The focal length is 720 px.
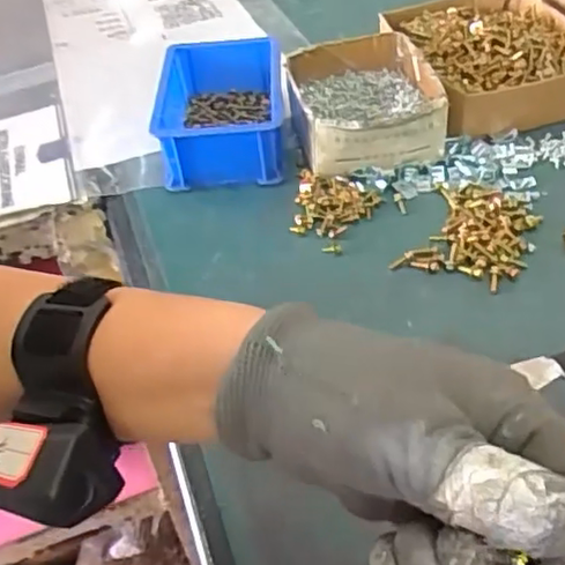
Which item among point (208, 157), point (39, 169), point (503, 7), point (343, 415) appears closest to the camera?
point (343, 415)

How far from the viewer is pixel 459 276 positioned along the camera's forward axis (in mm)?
460

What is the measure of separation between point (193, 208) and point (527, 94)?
27.0 centimetres

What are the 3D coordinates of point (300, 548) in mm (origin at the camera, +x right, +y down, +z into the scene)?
(9, 127, 346)

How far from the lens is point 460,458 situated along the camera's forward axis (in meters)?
0.206

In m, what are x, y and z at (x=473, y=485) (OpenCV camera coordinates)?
(0.053, 0.057, 0.200)

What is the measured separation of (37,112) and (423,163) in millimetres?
353

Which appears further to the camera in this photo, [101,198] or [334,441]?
[101,198]

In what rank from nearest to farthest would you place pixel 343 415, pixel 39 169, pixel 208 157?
pixel 343 415
pixel 208 157
pixel 39 169

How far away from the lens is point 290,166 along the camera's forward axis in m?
0.558

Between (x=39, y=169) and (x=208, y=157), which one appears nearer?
(x=208, y=157)

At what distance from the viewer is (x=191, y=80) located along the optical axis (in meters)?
0.625

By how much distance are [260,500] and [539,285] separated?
0.730 feet

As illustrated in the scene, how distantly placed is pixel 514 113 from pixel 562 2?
0.159 m

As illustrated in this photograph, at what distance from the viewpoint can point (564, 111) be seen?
0.567 meters

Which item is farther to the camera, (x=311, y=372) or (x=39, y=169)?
(x=39, y=169)

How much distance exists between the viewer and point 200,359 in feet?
0.881

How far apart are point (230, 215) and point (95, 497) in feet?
0.974

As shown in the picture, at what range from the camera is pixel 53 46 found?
75.9 centimetres

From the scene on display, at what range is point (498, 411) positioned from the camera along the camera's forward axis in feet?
0.733

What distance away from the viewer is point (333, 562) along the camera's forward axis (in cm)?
33.7

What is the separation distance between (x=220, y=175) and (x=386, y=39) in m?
0.186

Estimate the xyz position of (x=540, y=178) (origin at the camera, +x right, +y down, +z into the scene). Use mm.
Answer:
(192, -78, 526)
